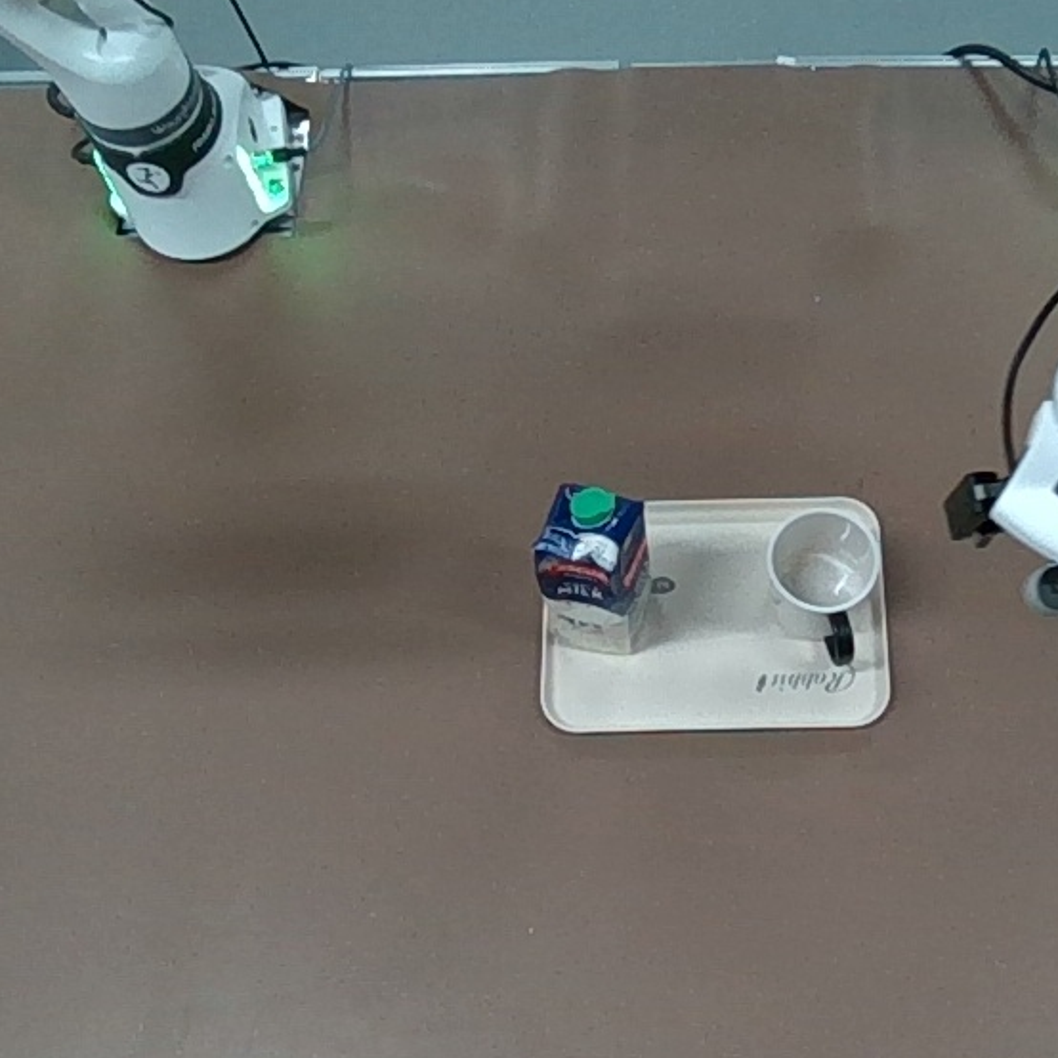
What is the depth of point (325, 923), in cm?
104.8
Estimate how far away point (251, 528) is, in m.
1.18
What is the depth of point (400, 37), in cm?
241.5
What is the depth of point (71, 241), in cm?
128.9
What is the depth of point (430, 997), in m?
1.03
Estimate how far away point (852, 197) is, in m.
1.29
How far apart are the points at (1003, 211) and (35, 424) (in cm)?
98.7
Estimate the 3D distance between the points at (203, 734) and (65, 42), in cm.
58.8
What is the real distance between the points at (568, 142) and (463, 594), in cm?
51.1
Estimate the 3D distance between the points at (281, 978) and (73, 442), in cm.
56.7
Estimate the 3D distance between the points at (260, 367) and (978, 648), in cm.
74.5
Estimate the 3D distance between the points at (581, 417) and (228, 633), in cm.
38.4
